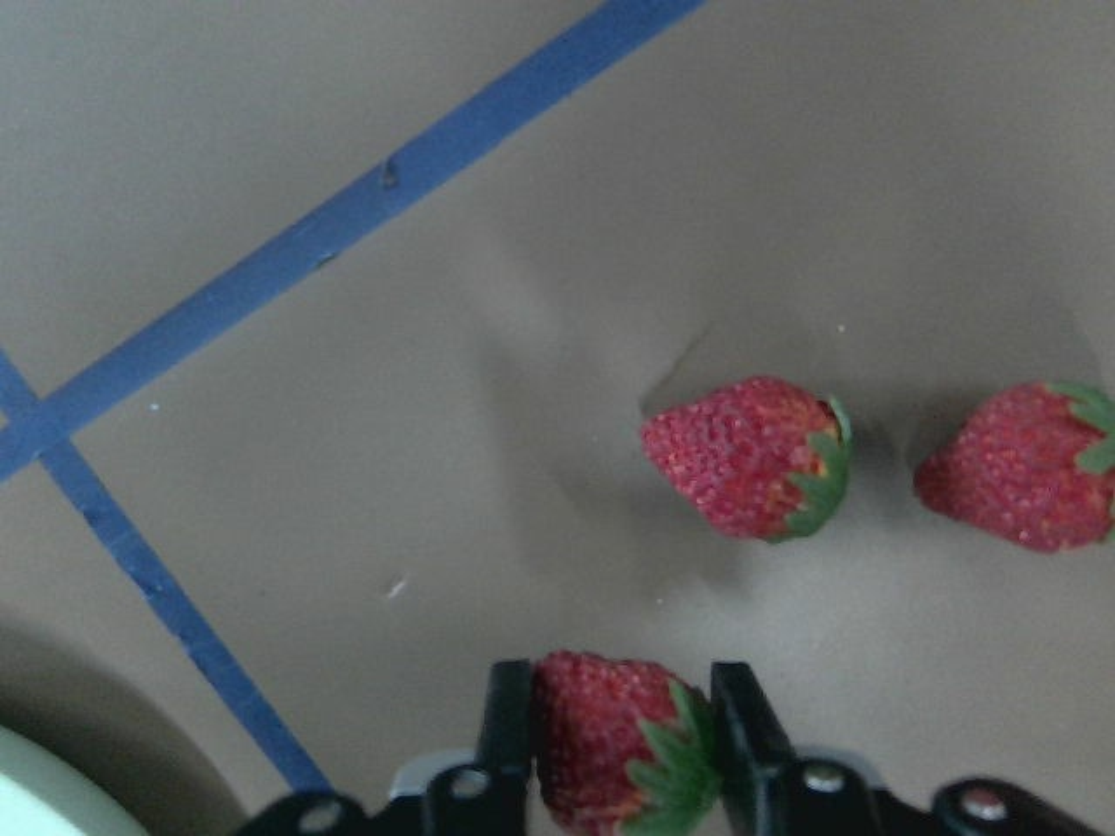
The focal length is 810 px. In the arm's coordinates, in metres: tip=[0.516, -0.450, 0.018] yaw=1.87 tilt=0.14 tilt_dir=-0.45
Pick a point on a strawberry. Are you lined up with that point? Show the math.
Strawberry: at (1023, 474)
Going straight down, the gripper lands at: (621, 711)
Offset right in the image ≈ 0.070 m
Offset up in the image ≈ 0.050 m
Image right, in the arm's axes = (cos(yaw), sin(yaw)) = (cos(1.87), sin(1.87)) = (-0.295, 0.956)
Image up, in the arm's axes = (-sin(yaw), cos(yaw)) = (-0.956, -0.295)
Move = offset right × image right + offset up × image up = 0.070 × (-0.295, 0.956) + 0.050 × (-0.956, -0.295) = (-0.068, 0.052) m
Target = tip + move = (0.516, -0.450) + (-0.068, 0.052) = (0.448, -0.398) m
Distance to move = √((-0.068)² + 0.052²) = 0.086 m
Lined up (within 0.02 m)? 0.086 ≥ 0.02, so no
